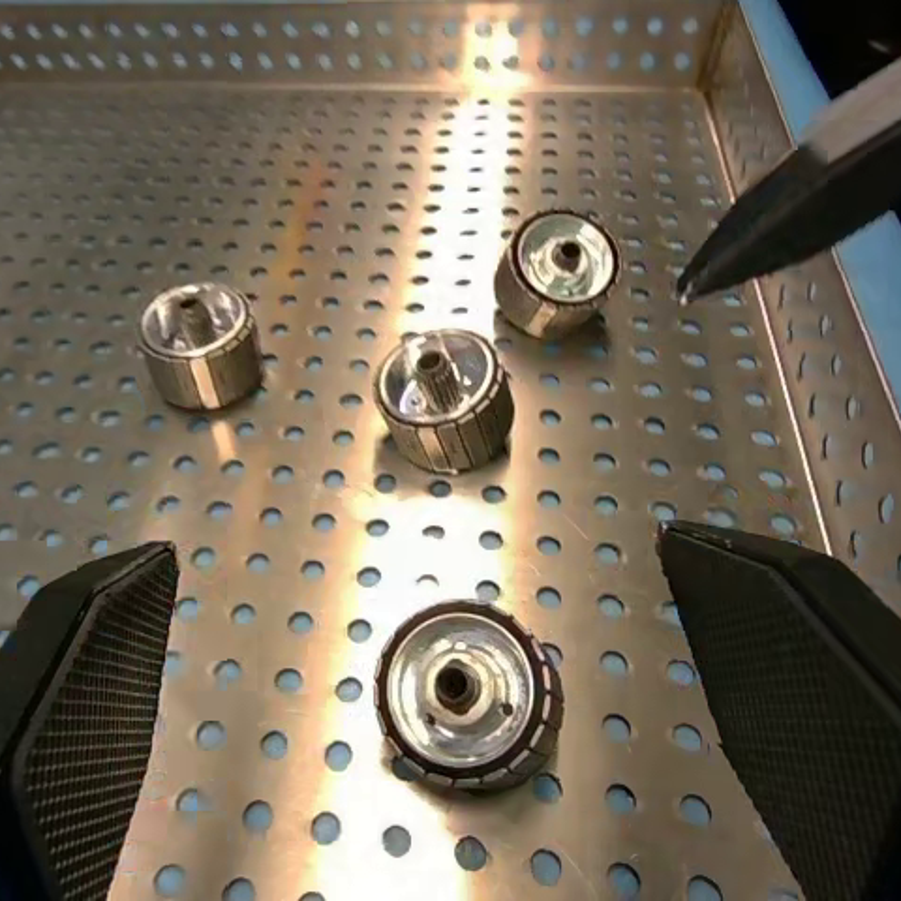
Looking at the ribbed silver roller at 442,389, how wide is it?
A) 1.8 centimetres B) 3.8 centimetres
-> B
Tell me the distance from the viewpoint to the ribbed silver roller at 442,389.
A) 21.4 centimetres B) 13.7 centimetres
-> A
